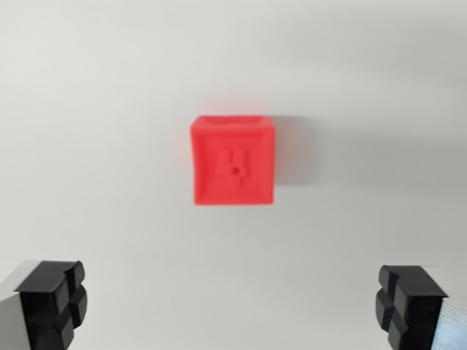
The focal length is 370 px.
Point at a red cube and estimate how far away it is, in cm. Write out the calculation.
Position in the image: (232, 146)
Endpoints: (194, 160), (273, 160)
Size in the image = 273 - 194 = 79 px
True size ≈ 5.2 cm
Distance = focal length * true size / size in the image = 370 * 5.2 / 79 = 24.4 cm
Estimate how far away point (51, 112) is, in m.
0.277
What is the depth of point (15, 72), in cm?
26.8
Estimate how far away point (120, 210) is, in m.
0.299
